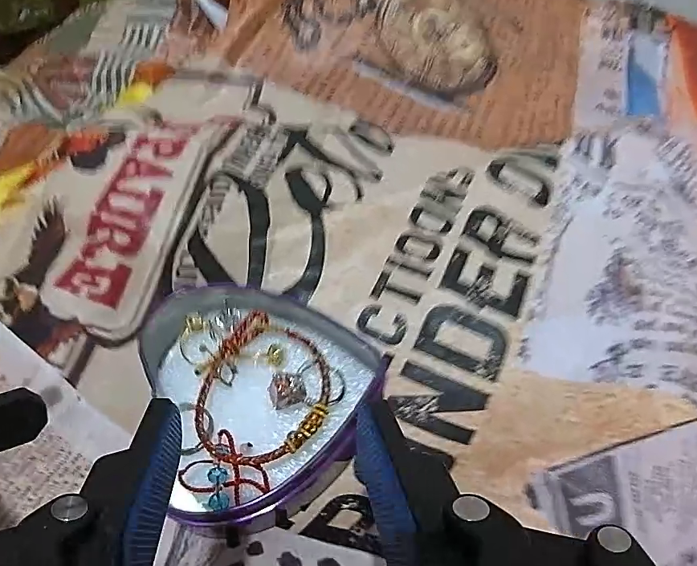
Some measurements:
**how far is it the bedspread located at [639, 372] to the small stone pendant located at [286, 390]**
Approx. 157mm

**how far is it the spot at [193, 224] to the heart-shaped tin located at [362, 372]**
Approx. 134mm

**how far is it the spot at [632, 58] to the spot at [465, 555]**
Approx. 637mm

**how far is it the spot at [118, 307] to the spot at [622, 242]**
Approx. 280mm

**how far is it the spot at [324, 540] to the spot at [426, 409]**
Approx. 73mm

